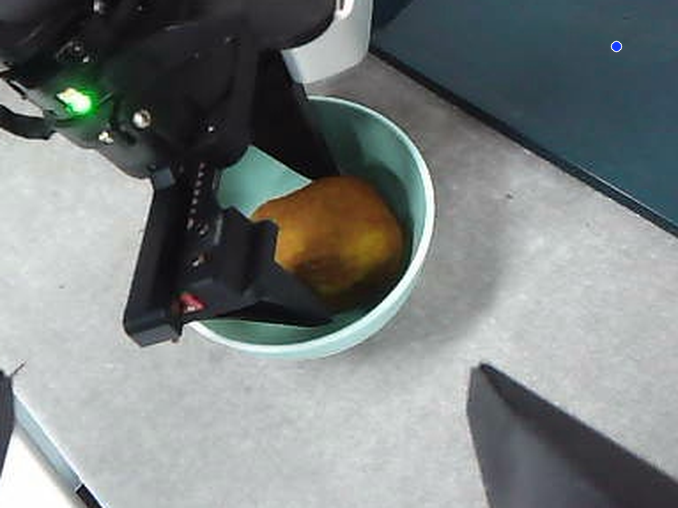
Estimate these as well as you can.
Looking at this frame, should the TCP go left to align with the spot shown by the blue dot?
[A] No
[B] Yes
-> [A] No
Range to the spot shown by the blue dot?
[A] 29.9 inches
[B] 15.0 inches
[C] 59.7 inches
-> [B] 15.0 inches
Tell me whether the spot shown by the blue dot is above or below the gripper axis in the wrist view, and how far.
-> Up: 0.1 inches.
